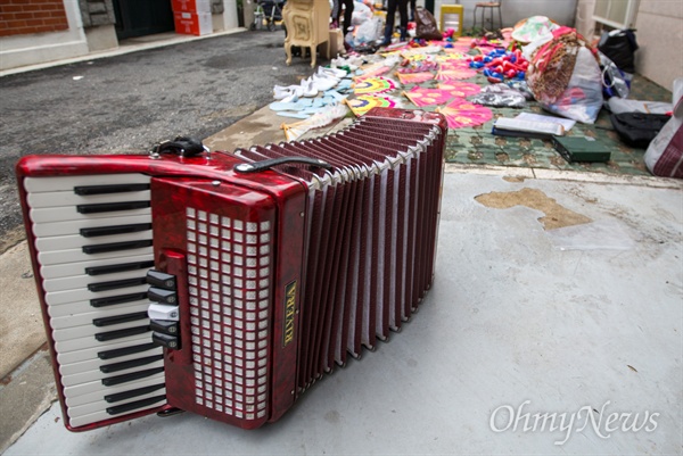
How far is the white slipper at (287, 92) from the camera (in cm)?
550.2
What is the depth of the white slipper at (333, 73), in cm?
621.1
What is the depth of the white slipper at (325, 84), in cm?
574.2
